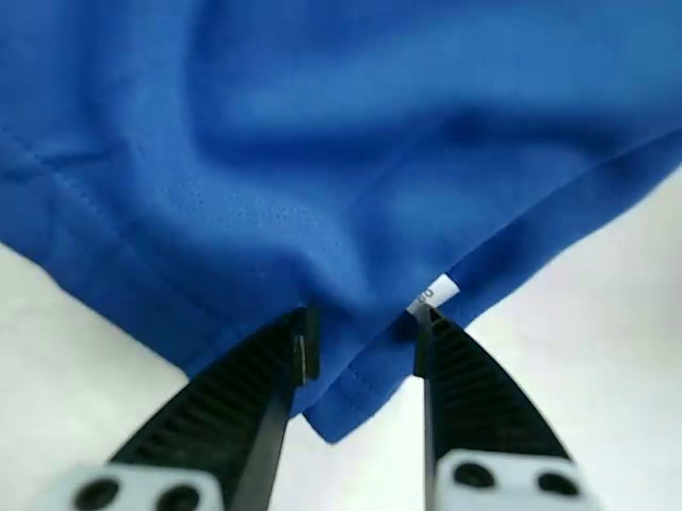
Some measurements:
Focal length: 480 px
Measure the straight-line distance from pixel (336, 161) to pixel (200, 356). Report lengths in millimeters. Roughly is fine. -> Approx. 68 millimeters
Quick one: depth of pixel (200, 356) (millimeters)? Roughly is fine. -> Approx. 139 millimeters
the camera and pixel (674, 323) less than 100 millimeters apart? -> No
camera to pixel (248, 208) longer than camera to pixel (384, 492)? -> No
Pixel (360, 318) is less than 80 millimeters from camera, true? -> No
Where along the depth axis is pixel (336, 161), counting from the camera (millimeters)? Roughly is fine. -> Approx. 126 millimeters
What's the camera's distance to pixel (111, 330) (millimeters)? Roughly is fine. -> Approx. 131 millimeters
